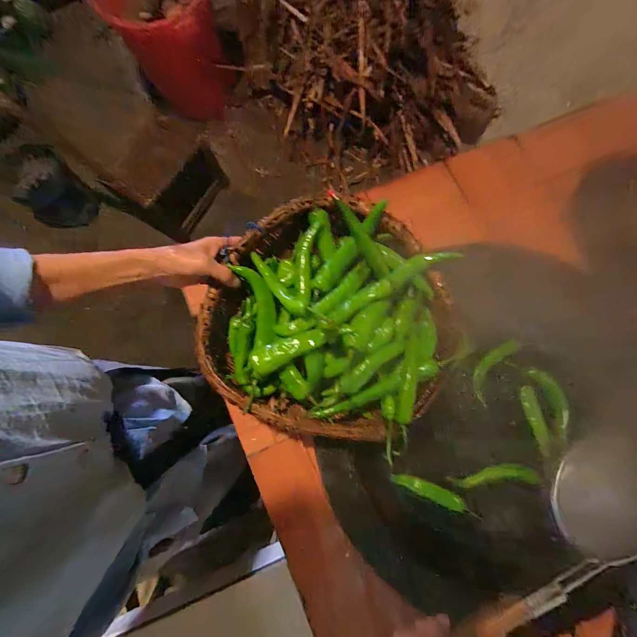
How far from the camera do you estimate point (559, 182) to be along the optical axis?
0.576m

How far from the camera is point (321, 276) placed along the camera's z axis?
445 millimetres

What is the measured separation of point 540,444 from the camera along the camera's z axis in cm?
56.1

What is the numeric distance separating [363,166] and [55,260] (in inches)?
15.86

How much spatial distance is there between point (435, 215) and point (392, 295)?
358mm

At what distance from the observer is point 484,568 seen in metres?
0.506

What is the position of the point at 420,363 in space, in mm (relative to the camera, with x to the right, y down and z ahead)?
(151, 67, 447)

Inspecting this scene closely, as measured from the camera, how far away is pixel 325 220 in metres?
0.451

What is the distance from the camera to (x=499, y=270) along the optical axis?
71.6 centimetres

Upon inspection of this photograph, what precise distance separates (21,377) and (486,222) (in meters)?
0.793

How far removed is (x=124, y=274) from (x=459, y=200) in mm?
647

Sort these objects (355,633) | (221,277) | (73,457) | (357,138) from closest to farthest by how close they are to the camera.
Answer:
(73,457) < (357,138) < (221,277) < (355,633)

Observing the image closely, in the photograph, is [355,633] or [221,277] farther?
[355,633]

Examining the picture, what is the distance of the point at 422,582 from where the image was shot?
522mm

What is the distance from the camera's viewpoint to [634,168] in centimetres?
51.2

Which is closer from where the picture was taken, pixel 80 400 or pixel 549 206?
pixel 80 400

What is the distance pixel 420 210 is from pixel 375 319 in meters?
0.377

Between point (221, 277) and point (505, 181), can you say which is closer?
point (221, 277)

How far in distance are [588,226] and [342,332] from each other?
0.565 metres

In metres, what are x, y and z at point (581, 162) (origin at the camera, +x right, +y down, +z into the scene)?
(0.472, -0.279, 0.541)

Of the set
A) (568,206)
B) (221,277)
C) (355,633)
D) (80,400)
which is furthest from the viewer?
(568,206)

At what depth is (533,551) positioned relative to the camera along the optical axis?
0.493 m

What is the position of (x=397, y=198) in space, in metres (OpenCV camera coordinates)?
(0.176, -0.268, 0.673)
